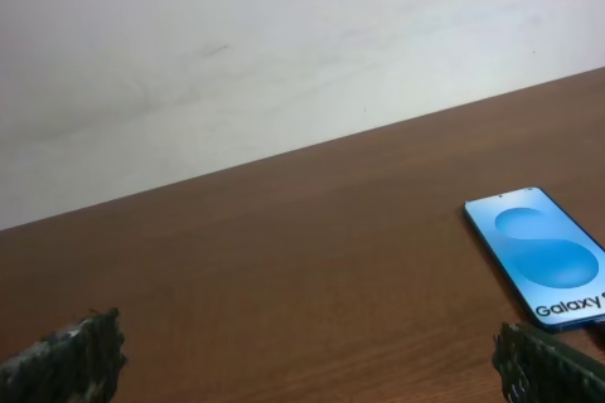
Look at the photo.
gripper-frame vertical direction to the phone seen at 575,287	down
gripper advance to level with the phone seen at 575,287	15.6 centimeters
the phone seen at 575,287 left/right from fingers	18.1 centimeters to the right
